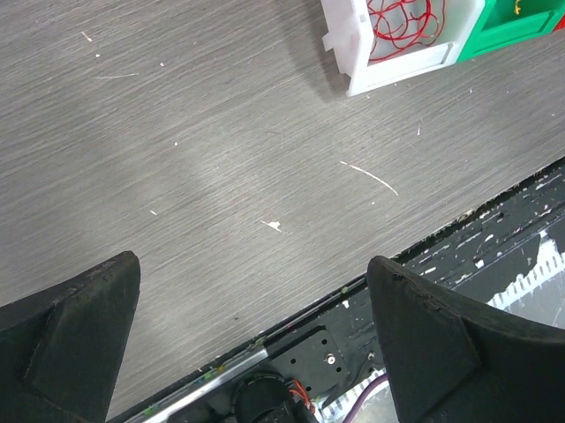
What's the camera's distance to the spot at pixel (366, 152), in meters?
0.416
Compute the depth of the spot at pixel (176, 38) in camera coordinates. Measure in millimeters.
345
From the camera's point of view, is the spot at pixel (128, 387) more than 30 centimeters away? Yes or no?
Yes.
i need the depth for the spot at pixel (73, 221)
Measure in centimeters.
34.1
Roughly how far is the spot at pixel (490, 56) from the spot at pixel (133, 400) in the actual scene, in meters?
0.539
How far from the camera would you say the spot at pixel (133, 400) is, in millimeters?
381
